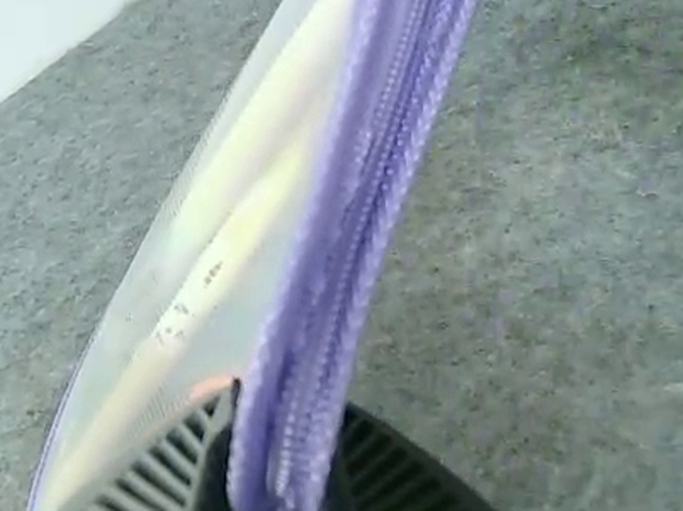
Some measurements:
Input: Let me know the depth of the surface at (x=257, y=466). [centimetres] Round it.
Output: About 10 centimetres.
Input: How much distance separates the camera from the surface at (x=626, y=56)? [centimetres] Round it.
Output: About 31 centimetres.
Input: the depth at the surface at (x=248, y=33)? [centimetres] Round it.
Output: About 40 centimetres.
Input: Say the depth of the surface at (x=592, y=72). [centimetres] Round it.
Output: About 31 centimetres.
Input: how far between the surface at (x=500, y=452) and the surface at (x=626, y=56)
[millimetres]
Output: About 169 millimetres.
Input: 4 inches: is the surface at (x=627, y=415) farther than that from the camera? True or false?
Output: True.
